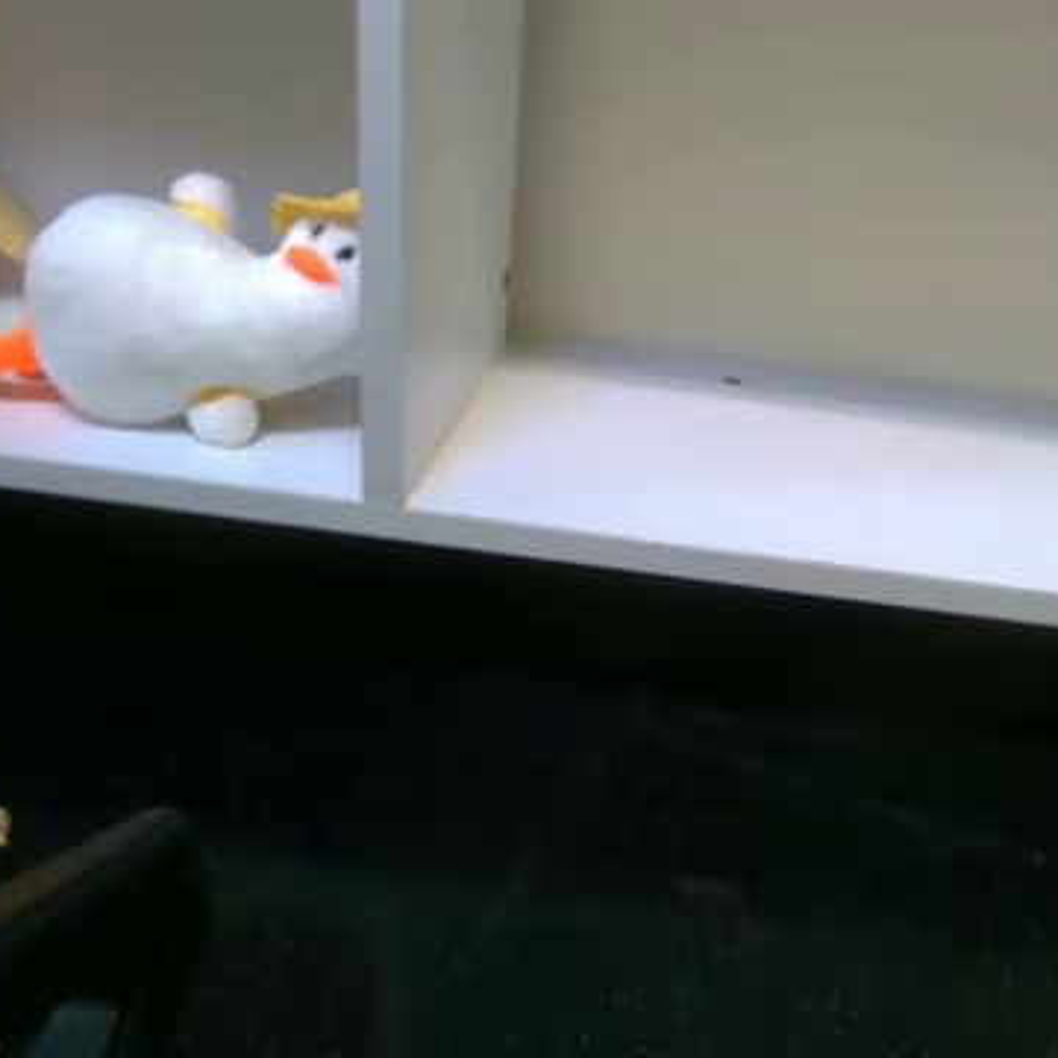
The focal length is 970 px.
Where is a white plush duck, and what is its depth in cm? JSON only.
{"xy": [189, 327], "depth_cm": 30.6}
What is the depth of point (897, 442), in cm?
42.0
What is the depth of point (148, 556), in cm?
42.3
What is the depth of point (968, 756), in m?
0.371
